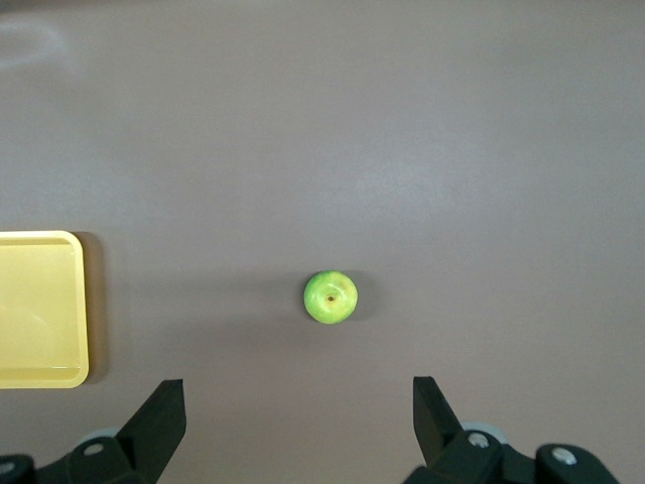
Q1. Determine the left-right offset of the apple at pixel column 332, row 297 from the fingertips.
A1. right 2.5 cm

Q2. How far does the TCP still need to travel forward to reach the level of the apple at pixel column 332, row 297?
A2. approx. 41.1 cm

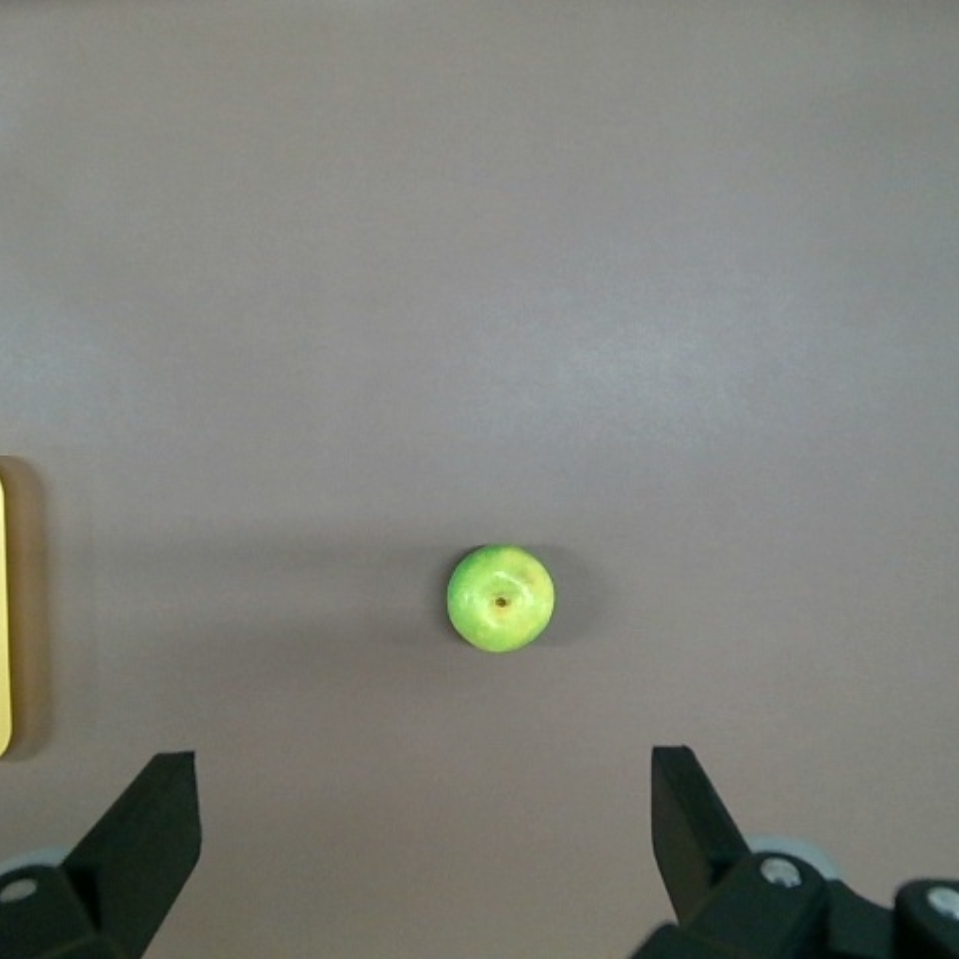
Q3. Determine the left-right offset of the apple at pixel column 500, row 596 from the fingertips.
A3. right 3.2 cm

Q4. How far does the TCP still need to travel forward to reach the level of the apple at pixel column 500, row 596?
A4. approx. 40.1 cm

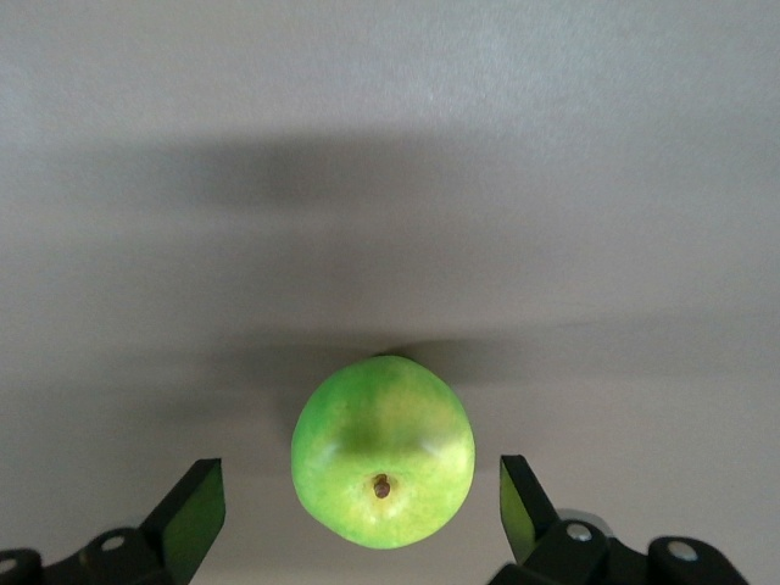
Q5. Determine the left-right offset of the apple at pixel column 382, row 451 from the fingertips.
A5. right 0.7 cm

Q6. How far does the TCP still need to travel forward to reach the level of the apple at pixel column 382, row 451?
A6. approx. 2.0 cm

